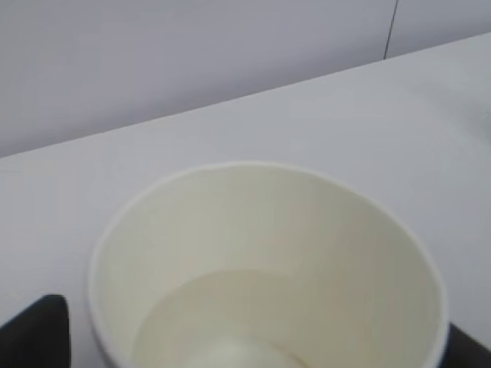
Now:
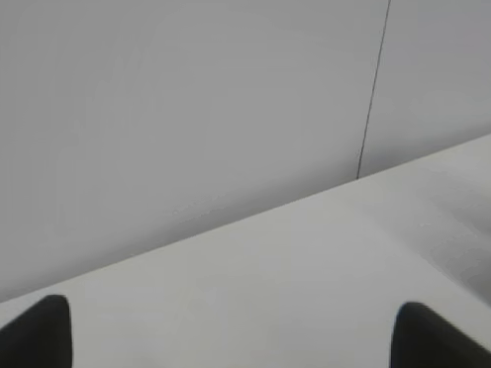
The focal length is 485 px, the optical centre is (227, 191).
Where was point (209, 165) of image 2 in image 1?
[218, 20]
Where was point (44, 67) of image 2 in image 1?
out of view
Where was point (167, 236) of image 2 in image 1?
[170, 108]
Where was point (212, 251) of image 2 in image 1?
[221, 121]
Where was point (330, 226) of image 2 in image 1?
[356, 100]
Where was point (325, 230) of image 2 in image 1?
[350, 103]
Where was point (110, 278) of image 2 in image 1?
[104, 144]
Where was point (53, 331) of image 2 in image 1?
on the gripper
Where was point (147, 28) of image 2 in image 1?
out of view
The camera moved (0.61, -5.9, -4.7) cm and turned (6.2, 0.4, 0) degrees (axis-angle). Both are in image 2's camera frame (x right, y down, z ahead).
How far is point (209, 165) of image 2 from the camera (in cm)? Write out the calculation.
In image 1: (218, 20)
Lens distortion: small
With the camera's turn undone = (218, 20) rotated by (-6.2, -0.4, 0) degrees = (215, 77)
Disparity in y = 77 - 165 = -88 px
Pixels from centre = 77 - 191 = -114 px
Depth = (focal length * move down - pixels from centre * move ahead) / disparity = (485 * (-5.9) - (-114) * (-4.7)) / (-88) = (-2861.5 - 535.8) / (-88) = -3397.3 / (-88) = 38.6 cm
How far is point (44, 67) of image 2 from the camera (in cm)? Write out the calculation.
In image 1: out of view, so can't triangulate
Estimated depth: about 28.4 cm
